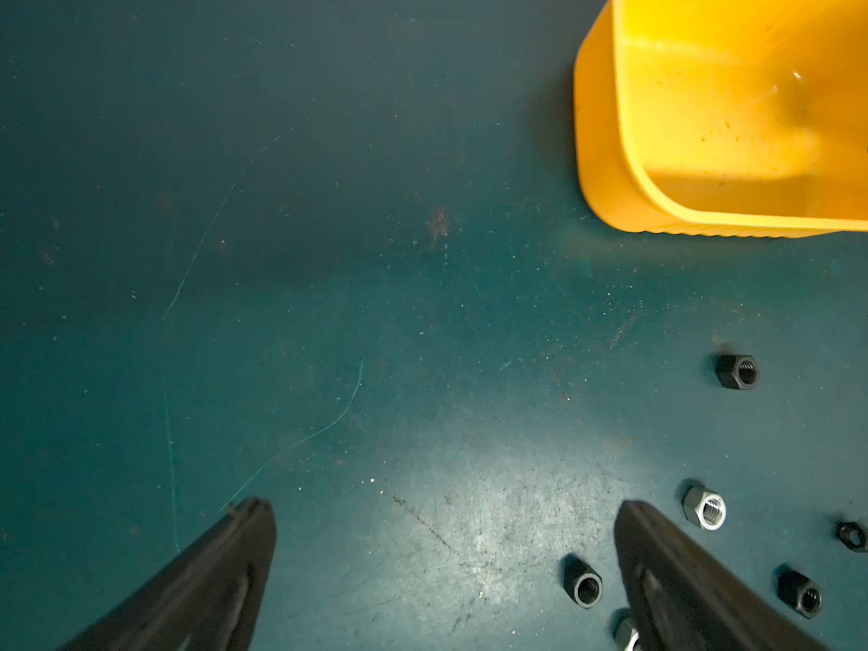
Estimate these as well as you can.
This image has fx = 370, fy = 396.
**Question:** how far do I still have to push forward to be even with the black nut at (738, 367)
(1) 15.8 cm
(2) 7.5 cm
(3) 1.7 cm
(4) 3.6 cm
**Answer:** 1

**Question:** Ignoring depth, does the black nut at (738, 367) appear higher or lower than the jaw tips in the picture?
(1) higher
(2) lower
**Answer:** 1

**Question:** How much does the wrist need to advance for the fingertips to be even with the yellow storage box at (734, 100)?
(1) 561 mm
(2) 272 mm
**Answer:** 2

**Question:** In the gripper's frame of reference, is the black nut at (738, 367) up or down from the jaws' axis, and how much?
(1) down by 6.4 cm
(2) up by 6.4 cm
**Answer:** 1

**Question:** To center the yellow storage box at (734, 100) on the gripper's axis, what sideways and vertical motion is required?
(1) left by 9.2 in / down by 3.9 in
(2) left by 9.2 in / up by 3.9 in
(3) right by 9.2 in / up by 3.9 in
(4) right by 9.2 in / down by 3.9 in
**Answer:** 3

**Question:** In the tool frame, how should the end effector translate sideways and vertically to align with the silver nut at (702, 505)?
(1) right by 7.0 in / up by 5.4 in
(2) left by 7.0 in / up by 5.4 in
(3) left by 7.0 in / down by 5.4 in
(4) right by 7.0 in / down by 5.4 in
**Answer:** 4

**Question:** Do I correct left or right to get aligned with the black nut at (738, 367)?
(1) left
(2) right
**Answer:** 2

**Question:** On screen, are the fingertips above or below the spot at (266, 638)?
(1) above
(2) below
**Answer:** 1

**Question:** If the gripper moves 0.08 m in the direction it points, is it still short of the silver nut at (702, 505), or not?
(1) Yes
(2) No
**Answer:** 1

